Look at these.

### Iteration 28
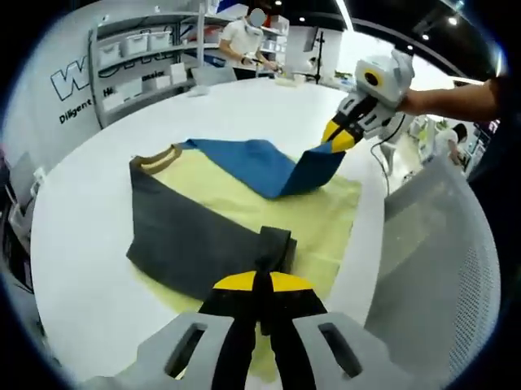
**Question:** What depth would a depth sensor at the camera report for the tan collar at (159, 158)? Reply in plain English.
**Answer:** The photo places the tan collar at (159, 158) at a depth of 344 mm.

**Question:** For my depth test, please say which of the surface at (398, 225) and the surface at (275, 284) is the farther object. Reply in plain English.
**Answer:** Of the surface at (398, 225) and the surface at (275, 284), the camera is farther from the surface at (398, 225).

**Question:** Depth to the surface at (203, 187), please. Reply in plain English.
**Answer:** The distance from the camera to the surface at (203, 187) is 291 mm.


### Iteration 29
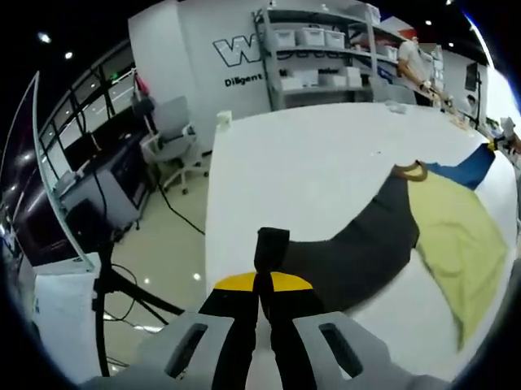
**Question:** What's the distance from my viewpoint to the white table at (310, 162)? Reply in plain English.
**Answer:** The photo places the white table at (310, 162) at a depth of 420 mm.

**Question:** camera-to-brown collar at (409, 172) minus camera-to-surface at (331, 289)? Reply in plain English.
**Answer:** From the viewpoint, the brown collar at (409, 172) is farther than the surface at (331, 289) by approximately 141 mm.

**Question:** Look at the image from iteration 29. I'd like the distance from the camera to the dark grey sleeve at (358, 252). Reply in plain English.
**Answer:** The distance from the camera to the dark grey sleeve at (358, 252) comes out to 213 mm.

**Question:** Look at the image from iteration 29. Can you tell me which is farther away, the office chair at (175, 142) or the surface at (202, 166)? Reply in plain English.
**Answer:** Given the office chair at (175, 142) and the surface at (202, 166), the farther one from the lens is the surface at (202, 166).

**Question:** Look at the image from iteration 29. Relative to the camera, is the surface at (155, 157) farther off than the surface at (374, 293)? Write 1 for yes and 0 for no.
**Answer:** 1

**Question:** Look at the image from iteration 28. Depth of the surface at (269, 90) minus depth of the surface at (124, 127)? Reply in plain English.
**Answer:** From the camera, the surface at (269, 90) is more distant than the surface at (124, 127) by 440 mm.

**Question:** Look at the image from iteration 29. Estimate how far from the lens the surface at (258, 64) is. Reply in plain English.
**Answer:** The distance from the camera to the surface at (258, 64) is 1920 mm.

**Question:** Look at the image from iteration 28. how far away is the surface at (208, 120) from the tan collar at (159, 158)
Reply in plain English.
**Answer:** As the crow flies, the tan collar at (159, 158) to the surface at (208, 120) is 257 mm.

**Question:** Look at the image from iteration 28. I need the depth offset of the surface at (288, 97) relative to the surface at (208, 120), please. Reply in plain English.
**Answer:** The extra depth of the surface at (288, 97) over the surface at (208, 120) is 314 mm.

